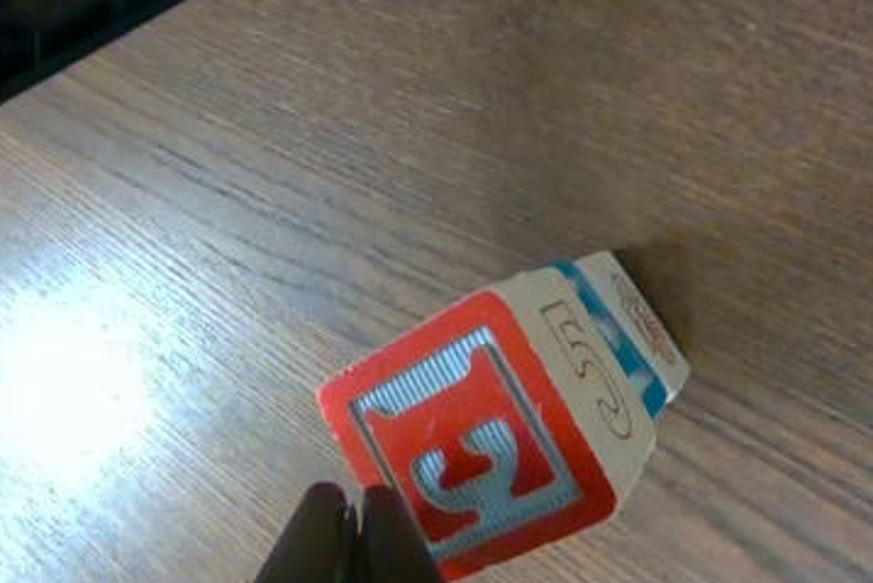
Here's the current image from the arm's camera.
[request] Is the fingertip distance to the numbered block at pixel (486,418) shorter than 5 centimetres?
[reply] yes
